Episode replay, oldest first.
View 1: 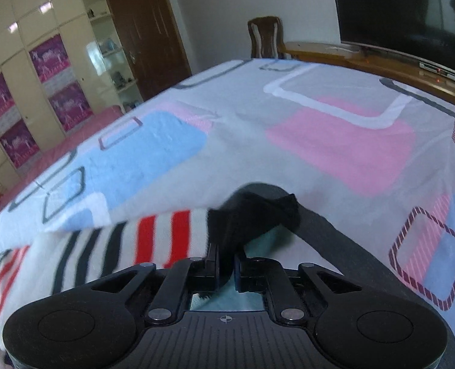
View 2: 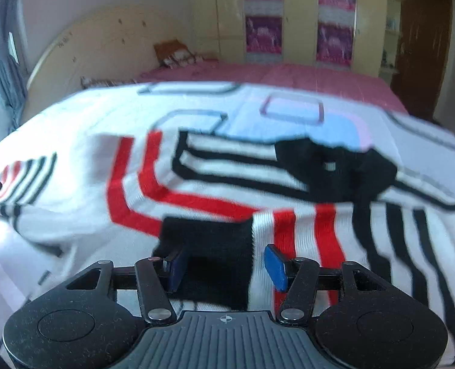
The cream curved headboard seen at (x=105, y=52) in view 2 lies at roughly 111.0 cm from the camera.
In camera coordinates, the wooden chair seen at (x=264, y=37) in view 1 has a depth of 176.7 cm.
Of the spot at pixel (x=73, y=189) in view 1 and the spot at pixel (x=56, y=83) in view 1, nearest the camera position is the spot at pixel (x=73, y=189) in view 1.
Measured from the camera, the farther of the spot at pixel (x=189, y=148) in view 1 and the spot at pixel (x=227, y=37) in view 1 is the spot at pixel (x=227, y=37) in view 1.
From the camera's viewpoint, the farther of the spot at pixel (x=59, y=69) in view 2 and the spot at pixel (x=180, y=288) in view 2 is the spot at pixel (x=59, y=69) in view 2.
